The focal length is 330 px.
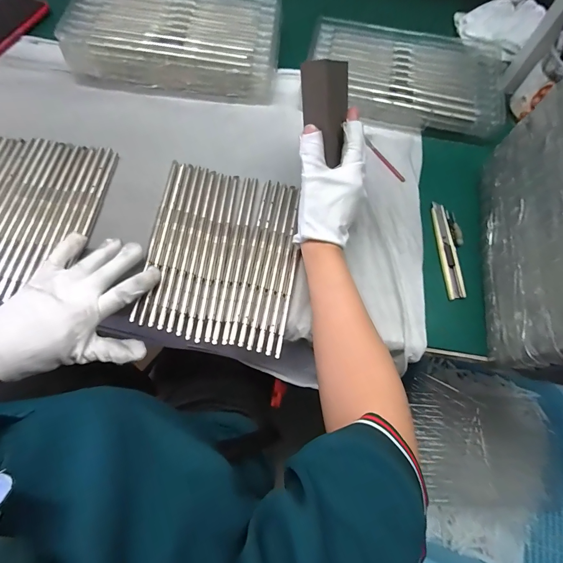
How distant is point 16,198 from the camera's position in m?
0.391

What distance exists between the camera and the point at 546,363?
0.290 meters

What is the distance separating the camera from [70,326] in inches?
11.97

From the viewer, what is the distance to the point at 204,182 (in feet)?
1.384

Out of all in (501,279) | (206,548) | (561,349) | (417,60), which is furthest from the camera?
(417,60)

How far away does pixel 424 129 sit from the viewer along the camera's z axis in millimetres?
466

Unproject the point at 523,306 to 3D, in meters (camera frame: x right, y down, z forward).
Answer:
(0.230, 0.024, 0.317)

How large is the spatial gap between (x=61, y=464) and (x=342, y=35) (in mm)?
619

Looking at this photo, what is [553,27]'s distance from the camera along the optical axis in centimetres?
41.8

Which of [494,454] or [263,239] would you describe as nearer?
[263,239]

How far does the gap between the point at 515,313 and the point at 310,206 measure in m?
0.226

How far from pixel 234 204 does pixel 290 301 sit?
14.4 centimetres

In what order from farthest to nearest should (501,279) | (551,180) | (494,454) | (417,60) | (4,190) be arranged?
(494,454) → (417,60) → (4,190) → (501,279) → (551,180)

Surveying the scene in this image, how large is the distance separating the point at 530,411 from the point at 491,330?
38.0cm

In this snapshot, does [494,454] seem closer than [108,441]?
No

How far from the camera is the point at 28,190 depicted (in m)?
0.395

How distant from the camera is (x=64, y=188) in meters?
0.401

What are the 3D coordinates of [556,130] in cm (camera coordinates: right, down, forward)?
(26.2, -14.4, 31.7)

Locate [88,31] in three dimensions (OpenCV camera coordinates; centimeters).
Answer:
(-25.6, -33.1, 44.1)

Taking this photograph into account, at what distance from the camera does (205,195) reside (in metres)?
0.412

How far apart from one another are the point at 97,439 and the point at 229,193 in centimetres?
29.8

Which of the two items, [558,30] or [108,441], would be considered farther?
[558,30]

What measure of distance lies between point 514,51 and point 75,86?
0.648m
